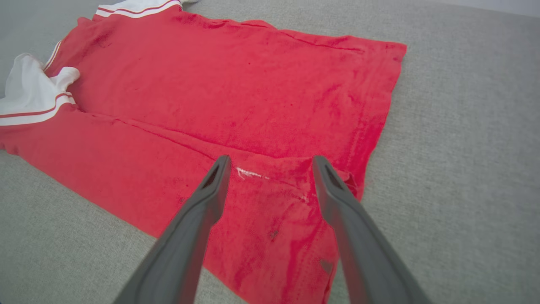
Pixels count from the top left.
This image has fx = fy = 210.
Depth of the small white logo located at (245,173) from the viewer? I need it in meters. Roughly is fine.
~0.16 m

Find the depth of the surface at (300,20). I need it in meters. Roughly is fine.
~0.24 m

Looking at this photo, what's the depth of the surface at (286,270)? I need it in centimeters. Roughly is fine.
~13 cm

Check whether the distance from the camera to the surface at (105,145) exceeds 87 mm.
yes

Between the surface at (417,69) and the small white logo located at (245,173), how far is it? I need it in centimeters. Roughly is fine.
~18 cm

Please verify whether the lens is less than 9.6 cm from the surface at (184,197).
no

